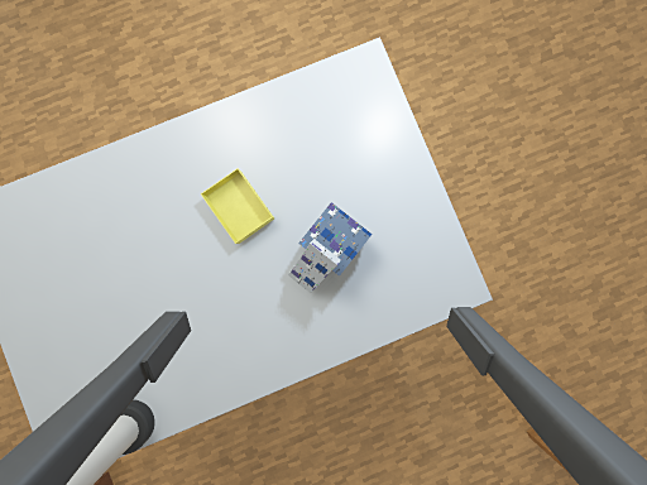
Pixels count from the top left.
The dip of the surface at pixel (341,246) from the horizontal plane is 0 degrees.
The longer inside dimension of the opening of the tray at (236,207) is 114 millimeters.
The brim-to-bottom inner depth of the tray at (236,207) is 19 millimeters.
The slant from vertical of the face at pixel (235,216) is 90 degrees.
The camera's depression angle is 88 degrees.
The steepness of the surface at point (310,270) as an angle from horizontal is 47 degrees.
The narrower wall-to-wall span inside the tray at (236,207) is 84 millimeters.
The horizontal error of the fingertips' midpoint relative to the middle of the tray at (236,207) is 198 millimeters.
